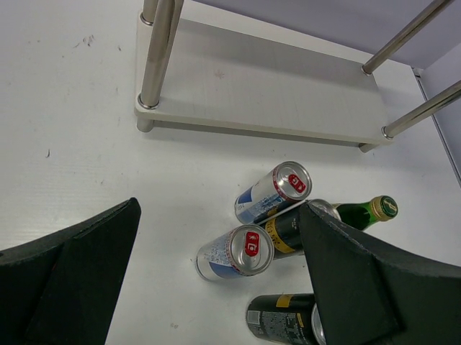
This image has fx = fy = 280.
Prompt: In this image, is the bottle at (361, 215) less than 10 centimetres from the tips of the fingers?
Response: nope

